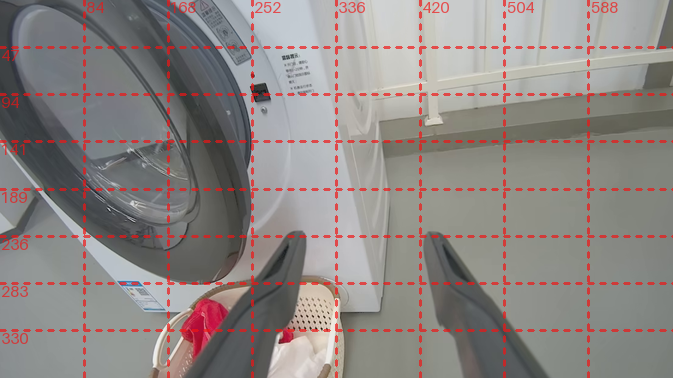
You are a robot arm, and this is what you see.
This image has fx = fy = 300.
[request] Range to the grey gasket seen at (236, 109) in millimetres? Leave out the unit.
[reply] 446
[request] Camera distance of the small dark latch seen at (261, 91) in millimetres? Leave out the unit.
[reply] 427
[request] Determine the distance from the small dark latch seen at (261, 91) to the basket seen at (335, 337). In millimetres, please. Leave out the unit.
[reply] 368
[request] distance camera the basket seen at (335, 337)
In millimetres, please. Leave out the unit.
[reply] 431
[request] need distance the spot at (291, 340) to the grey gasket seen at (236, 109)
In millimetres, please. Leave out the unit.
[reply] 418
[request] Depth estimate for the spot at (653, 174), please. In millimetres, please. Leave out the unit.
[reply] 823
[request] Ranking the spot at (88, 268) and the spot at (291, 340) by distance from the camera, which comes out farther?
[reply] spot at (88, 268)
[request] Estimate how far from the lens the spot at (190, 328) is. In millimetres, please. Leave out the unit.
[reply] 530
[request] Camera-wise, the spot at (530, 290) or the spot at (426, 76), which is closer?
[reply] spot at (530, 290)
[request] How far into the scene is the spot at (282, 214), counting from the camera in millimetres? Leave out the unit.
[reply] 508
